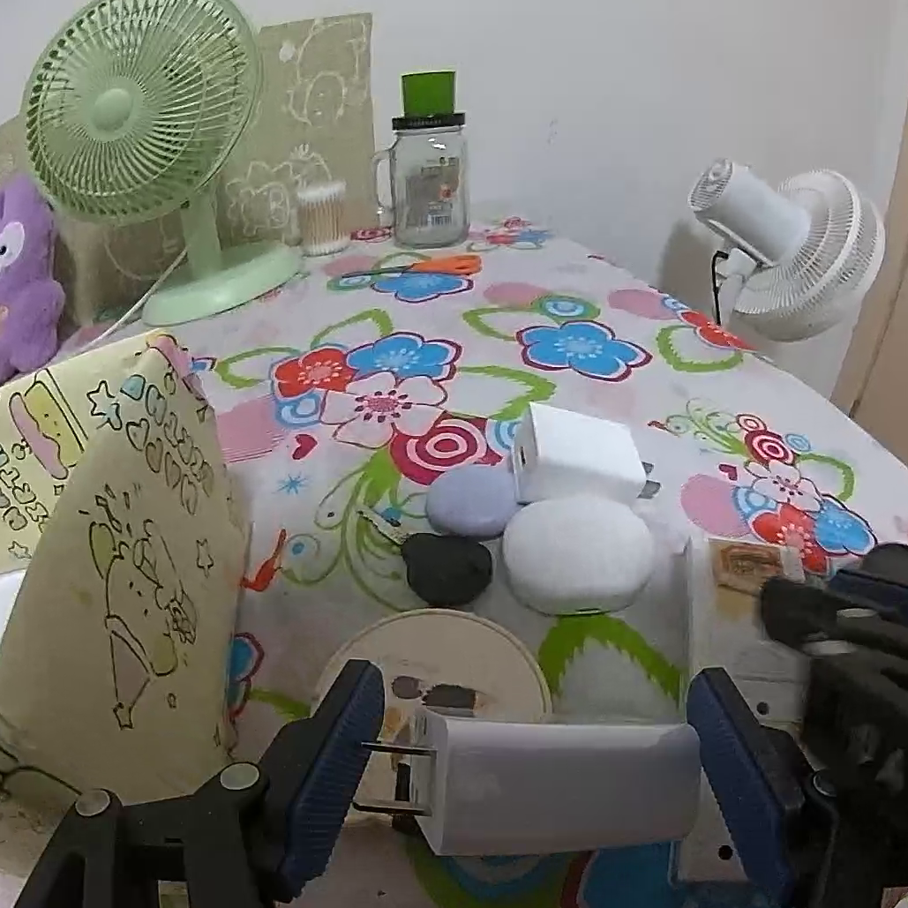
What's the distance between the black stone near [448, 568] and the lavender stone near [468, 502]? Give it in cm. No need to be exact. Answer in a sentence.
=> The black stone near [448, 568] and the lavender stone near [468, 502] are 3 centimetres apart.
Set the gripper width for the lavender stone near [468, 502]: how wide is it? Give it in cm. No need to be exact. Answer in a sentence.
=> The real width of the lavender stone near [468, 502] is roughly 4 centimetres.
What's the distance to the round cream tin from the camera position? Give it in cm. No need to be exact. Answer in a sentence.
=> The round cream tin has a depth from the camera of 17 centimetres.
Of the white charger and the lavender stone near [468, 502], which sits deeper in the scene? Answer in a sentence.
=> Depth comparison of the white charger and the lavender stone near [468, 502]: the farther is the lavender stone.
